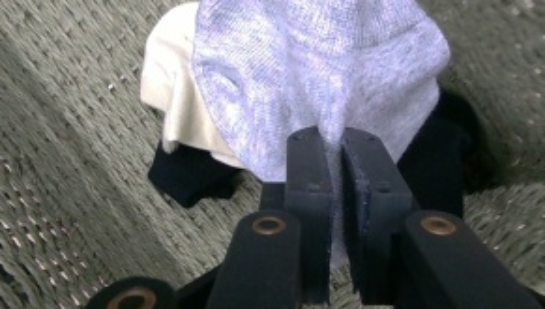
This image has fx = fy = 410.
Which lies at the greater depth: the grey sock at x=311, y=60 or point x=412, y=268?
The grey sock at x=311, y=60.
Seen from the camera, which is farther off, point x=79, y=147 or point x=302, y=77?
Point x=79, y=147.
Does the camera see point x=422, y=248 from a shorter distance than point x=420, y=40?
Yep.
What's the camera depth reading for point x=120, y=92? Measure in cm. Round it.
26 cm.
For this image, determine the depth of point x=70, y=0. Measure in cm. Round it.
26 cm.
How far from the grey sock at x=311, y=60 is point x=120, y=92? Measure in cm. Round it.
20 cm.
